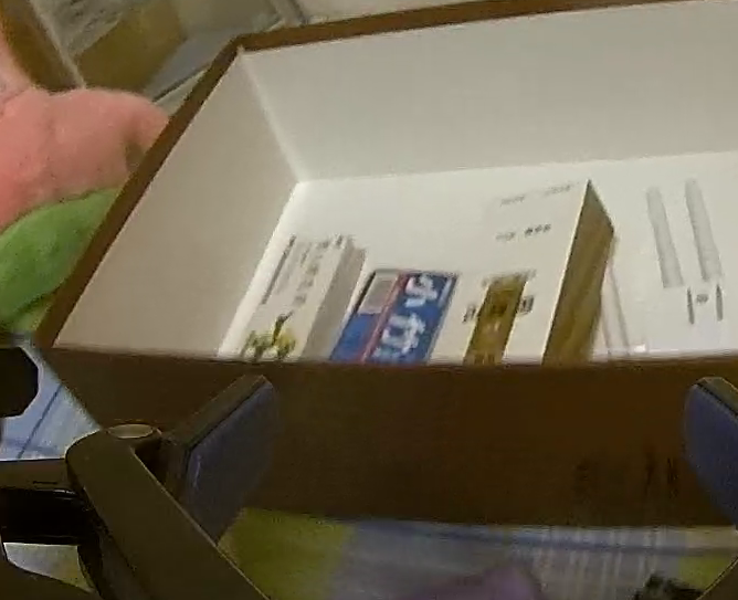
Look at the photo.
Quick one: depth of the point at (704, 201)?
43.1 cm
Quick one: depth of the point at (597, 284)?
40.1 cm
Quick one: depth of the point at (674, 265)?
40.6 cm
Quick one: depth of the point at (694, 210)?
42.6 cm
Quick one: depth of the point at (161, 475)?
10.1 cm
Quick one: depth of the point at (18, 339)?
53.3 cm
